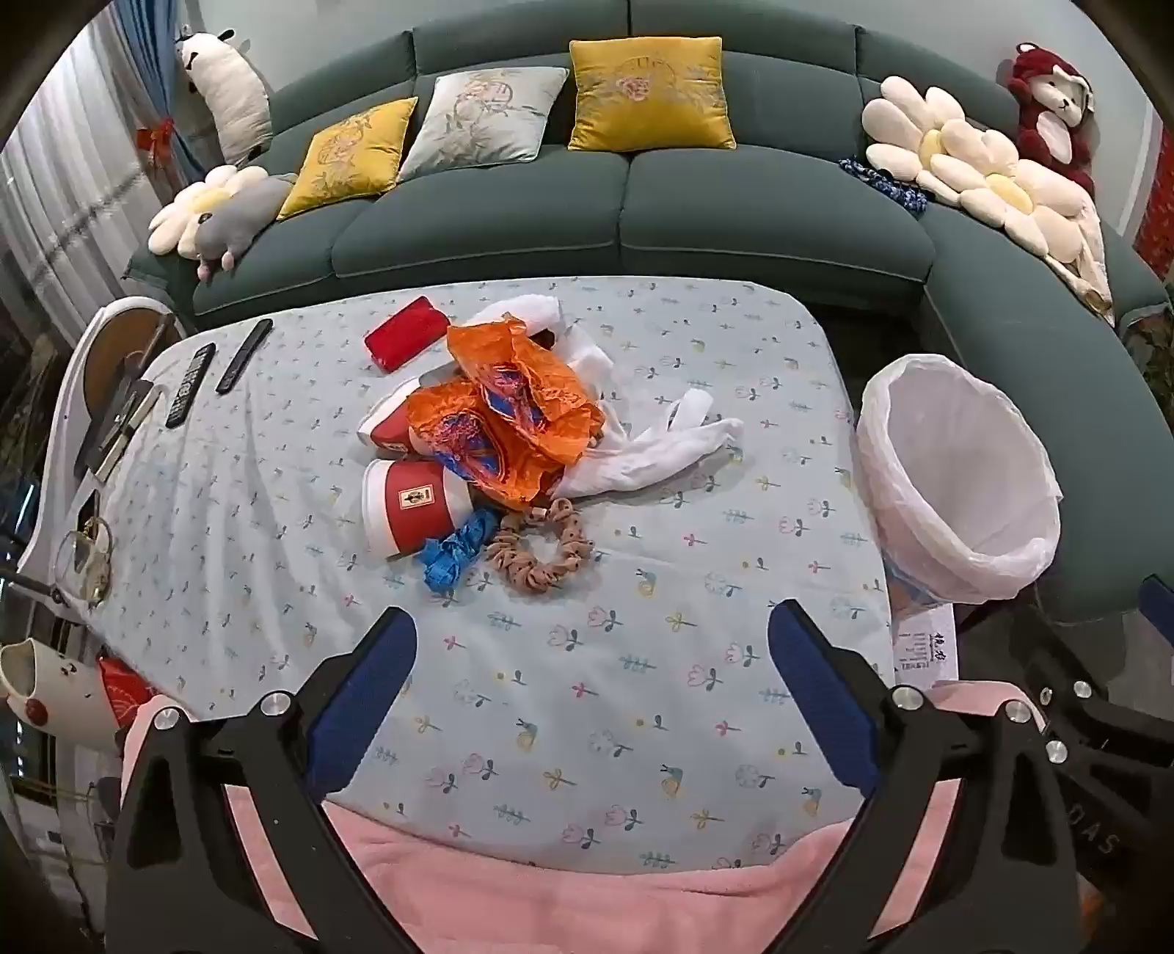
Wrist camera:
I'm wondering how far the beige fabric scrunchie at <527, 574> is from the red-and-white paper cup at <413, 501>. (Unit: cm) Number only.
10.4
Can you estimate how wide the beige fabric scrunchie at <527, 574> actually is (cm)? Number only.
6.8
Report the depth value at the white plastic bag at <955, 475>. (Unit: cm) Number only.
42.7
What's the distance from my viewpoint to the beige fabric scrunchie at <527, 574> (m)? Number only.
0.306
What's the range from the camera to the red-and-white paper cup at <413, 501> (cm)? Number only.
32.3
